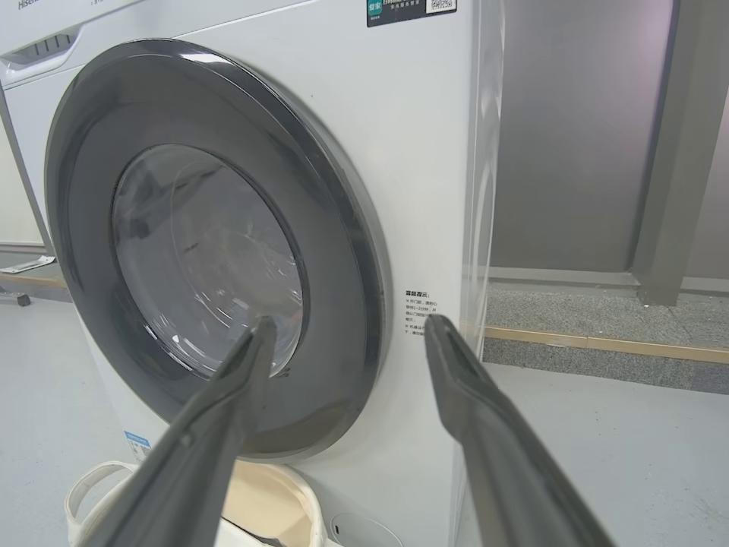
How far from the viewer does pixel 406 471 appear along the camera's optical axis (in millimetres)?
435

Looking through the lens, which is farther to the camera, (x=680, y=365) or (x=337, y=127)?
(x=680, y=365)

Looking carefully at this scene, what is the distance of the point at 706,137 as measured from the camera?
35.64 inches

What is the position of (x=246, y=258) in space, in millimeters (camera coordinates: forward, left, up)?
(459, 147, 18)

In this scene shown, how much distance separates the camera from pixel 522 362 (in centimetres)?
102.0

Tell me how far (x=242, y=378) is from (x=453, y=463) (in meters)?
0.39

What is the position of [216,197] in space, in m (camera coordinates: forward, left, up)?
(0.436, 0.176, 0.091)

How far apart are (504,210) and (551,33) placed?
0.49 meters

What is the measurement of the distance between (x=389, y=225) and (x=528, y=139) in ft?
3.15

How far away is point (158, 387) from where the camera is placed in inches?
19.92

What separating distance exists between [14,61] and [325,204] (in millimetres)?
471

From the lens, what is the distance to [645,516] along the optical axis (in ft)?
2.01

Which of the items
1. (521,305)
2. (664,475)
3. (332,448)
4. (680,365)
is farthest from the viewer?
(521,305)

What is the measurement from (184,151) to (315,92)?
16.6 centimetres

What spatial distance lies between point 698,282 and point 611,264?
0.22m

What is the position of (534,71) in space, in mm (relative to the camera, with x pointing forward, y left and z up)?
(1045, -474, 564)

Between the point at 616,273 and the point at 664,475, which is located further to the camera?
the point at 616,273

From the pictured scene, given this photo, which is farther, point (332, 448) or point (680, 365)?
point (680, 365)

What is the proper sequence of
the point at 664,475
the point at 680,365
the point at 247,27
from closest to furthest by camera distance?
the point at 247,27 < the point at 664,475 < the point at 680,365

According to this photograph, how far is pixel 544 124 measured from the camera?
3.552ft

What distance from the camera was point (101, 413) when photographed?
0.98m

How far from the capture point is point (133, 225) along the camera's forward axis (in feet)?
1.54

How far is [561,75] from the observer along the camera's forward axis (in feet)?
3.37
